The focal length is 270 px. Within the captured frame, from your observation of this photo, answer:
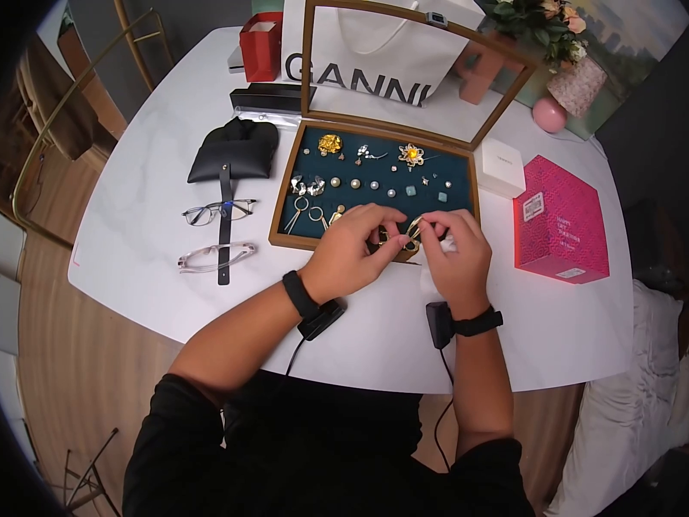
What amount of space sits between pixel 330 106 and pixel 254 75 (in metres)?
0.21

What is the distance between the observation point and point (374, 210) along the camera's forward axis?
12.79 inches

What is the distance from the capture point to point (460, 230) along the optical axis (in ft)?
0.98

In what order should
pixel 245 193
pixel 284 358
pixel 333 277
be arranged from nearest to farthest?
pixel 333 277
pixel 284 358
pixel 245 193

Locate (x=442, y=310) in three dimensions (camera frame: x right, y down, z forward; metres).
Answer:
(0.138, 0.075, 0.356)

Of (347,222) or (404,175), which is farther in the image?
(404,175)

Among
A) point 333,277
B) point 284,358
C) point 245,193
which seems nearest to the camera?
point 333,277

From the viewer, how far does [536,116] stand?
550 mm

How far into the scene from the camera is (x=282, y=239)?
15.61 inches

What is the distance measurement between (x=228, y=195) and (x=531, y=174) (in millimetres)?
575

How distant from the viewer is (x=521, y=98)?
0.56 metres

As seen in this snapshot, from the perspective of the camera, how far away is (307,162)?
43.5cm

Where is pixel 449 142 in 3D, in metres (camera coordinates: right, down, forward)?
(0.203, -0.231, 0.459)

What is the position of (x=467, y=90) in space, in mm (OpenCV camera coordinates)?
(305, -436, 525)

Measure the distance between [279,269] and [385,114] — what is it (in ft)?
1.29

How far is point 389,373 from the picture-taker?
374 millimetres

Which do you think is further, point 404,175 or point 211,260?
point 404,175

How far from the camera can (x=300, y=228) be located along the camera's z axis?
413mm

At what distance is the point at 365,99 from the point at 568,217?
488mm

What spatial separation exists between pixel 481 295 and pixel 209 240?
1.402 feet

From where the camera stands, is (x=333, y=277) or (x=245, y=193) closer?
(x=333, y=277)

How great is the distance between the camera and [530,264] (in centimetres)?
39.3

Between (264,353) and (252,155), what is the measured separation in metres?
0.32
